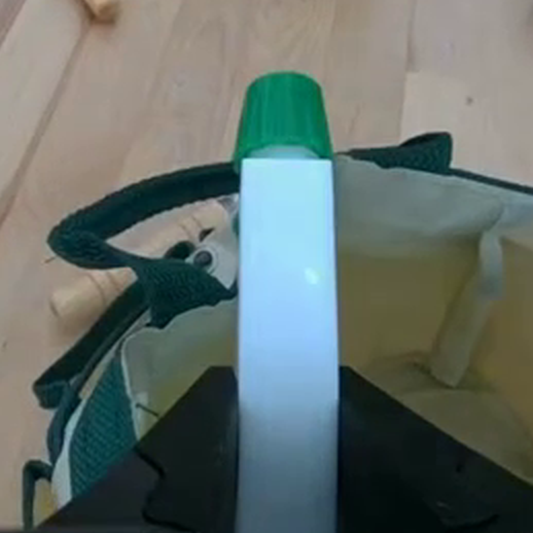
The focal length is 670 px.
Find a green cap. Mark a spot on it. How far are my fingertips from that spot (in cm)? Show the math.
Where the fingertips would meet: pixel (271, 392), depth ≈ 10.9 cm
Green cap: pixel (285, 122), depth ≈ 11.2 cm
Forward = object depth - fingertip depth = 11.2 - 10.9 = 0.3 cm
Right of the fingertips ≈ 0.3 cm
Down from the fingertips ≈ -4.5 cm
Total distance = √(forward² + right² + down²) = √(0.3² + 0.3² + (-4.5)²) = 4.5 cm
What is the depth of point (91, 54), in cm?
39.1
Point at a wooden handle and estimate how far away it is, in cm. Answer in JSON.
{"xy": [103, 5], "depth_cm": 39.7}
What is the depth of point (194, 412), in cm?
8.6
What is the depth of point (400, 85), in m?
0.384
